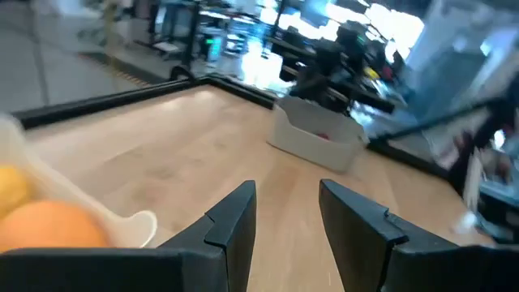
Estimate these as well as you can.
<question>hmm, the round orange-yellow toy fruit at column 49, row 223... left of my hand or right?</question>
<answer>Left.</answer>
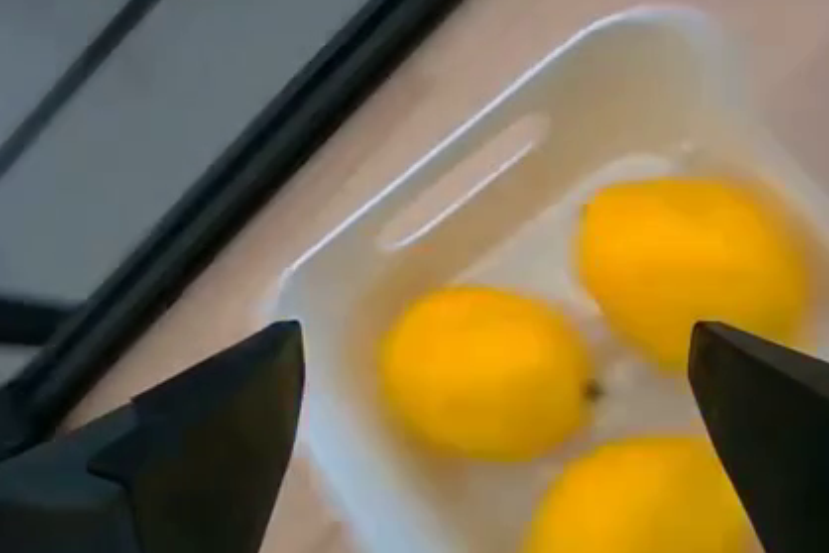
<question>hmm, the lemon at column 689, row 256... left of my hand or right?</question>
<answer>Right.</answer>
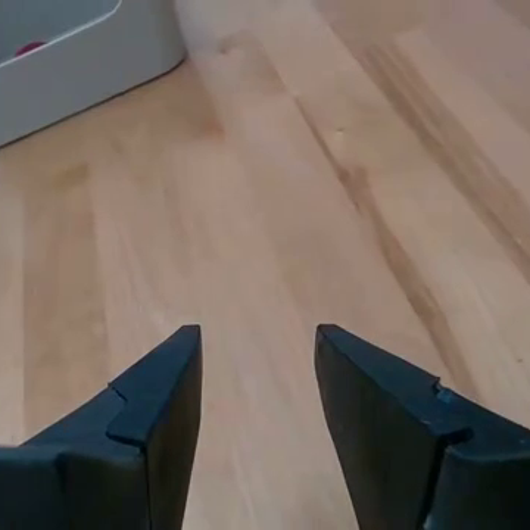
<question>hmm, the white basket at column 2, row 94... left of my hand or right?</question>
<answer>Left.</answer>
